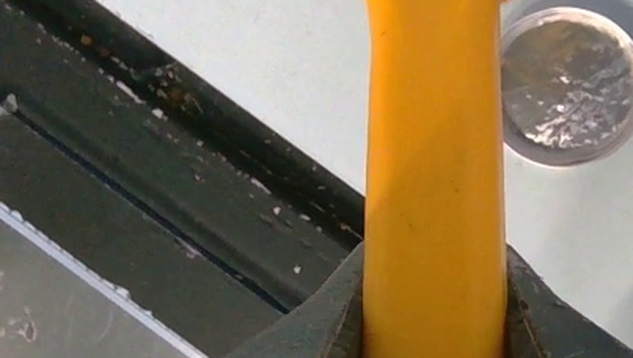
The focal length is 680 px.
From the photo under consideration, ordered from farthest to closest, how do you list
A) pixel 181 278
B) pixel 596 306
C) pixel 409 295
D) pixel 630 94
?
pixel 181 278 → pixel 596 306 → pixel 630 94 → pixel 409 295

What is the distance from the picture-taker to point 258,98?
0.42 metres

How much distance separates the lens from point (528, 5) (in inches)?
13.97

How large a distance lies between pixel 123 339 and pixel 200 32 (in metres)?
0.21

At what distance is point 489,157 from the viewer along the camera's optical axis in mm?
105

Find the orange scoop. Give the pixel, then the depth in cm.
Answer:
(439, 33), 11.1 cm

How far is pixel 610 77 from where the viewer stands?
13.53 inches

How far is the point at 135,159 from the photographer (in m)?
0.45

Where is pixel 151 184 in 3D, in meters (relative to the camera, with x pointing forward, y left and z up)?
(0.451, 0.101, -0.003)

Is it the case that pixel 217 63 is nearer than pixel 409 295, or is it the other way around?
pixel 409 295

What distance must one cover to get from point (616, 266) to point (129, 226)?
11.95 inches

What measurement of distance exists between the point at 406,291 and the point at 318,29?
31.6cm

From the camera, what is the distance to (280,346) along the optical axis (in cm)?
9.3

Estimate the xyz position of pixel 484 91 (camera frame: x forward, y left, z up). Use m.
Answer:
(0.108, -0.028, 0.014)

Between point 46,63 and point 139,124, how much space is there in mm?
72

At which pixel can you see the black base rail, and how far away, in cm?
(128, 175), 45.6 cm

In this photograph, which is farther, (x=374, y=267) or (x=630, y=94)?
(x=630, y=94)

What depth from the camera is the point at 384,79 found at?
0.11 m

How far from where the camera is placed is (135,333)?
47.6cm

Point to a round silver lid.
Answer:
[574, 87]
